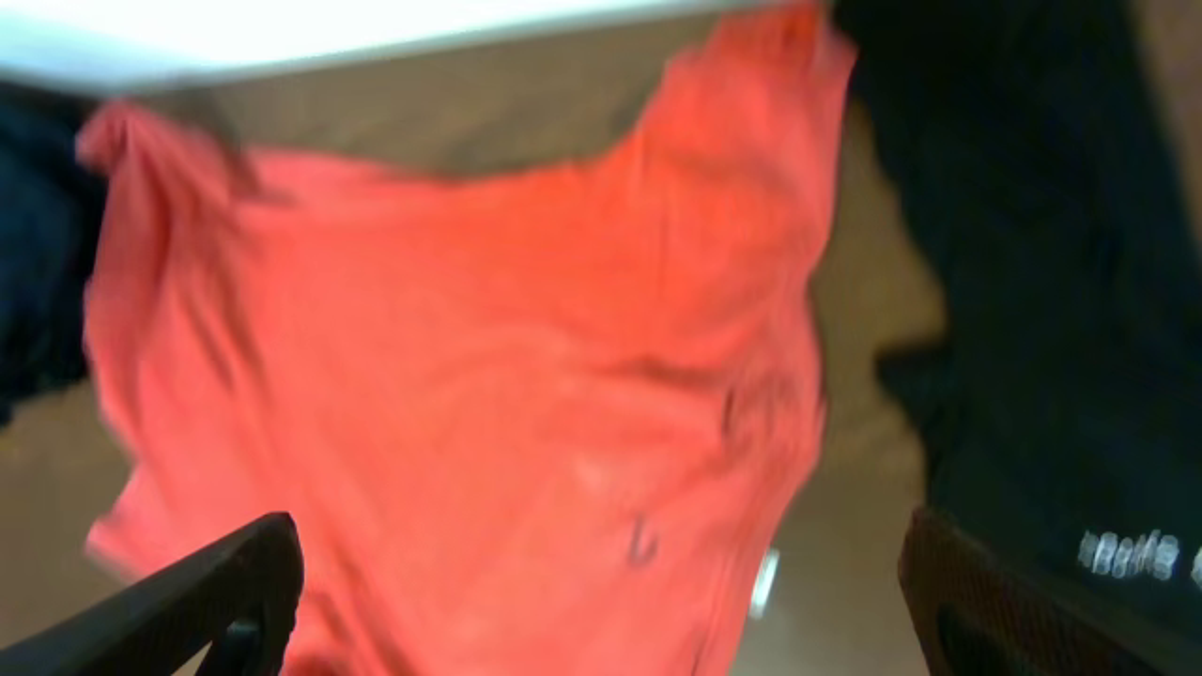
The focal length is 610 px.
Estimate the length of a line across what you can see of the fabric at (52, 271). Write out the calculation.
Physical size ≈ 23.9 cm
Endpoints: (52, 113), (52, 389)
Apparent size = 389 − 113 = 276 px
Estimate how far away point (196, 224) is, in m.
0.540
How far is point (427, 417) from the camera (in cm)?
47.1
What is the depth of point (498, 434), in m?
0.457
